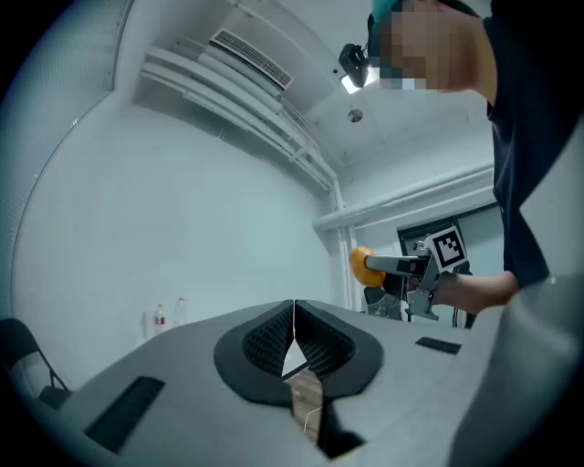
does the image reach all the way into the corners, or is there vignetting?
There's heavy vignetting, with the corners going black around a fisheye view.
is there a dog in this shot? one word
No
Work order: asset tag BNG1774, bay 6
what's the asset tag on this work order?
The asset tag is BNG1774.
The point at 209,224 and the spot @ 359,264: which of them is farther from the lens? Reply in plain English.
Probably the point at 209,224.
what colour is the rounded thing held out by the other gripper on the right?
It's orange-yellow.
